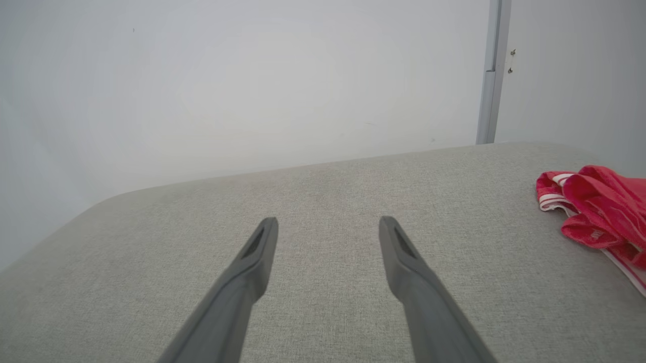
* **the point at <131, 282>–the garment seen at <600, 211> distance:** 50.6 centimetres.
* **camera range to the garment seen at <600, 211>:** 21.4 centimetres.
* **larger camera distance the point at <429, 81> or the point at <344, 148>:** The point at <344, 148>.
